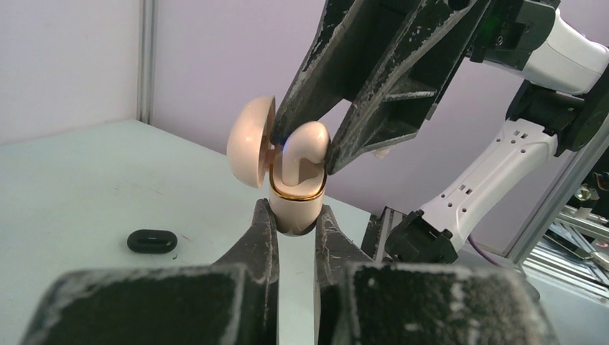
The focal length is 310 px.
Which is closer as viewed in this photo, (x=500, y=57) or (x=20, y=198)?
(x=500, y=57)

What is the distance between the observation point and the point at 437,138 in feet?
2.21

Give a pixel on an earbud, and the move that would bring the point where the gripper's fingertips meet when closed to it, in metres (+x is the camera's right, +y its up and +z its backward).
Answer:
[304,144], offset (0.002, 0.028, 0.044)

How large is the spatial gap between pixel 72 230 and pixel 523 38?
0.58 metres

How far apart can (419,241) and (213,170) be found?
49.0cm

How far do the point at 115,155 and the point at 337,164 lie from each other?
0.70 meters

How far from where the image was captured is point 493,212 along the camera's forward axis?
27.28 inches

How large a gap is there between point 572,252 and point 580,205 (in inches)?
12.31

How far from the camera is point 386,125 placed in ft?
0.51

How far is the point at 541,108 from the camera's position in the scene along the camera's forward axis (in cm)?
39.7

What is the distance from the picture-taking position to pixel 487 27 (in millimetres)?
227

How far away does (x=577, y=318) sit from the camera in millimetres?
564

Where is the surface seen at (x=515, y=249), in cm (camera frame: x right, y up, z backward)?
(47.1, -17.0, -68.8)

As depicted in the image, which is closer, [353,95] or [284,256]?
[353,95]

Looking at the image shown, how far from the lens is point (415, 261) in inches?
15.65

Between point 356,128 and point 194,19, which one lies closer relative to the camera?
point 356,128

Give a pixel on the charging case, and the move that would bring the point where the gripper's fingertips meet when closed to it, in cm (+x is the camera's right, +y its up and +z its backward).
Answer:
[296, 205], offset (-0.1, 0.6, 3.6)

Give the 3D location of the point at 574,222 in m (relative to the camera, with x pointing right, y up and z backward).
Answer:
(0.855, -0.157, -0.976)

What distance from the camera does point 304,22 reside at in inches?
26.73
